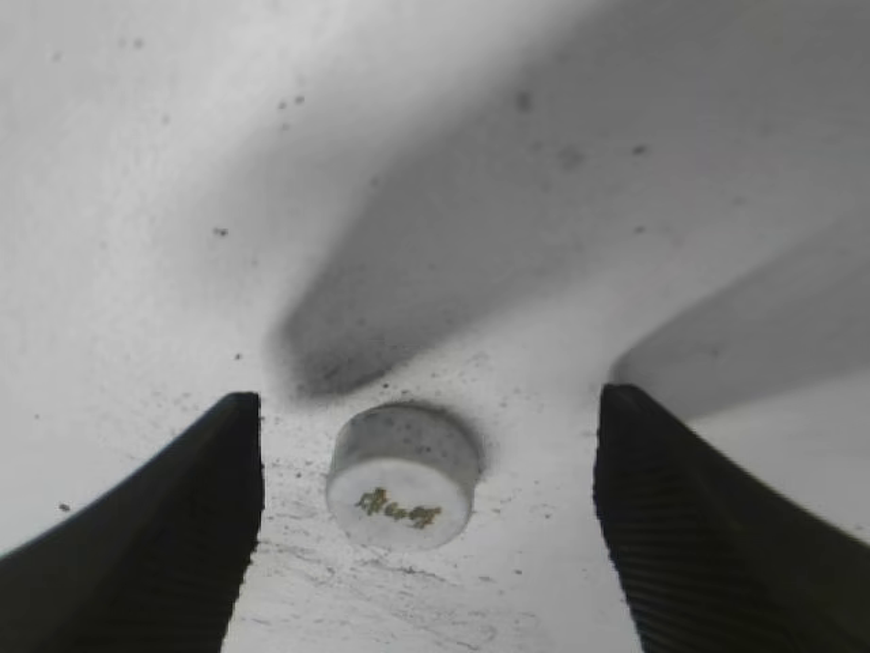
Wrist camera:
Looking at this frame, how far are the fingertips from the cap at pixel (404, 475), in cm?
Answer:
0.9cm
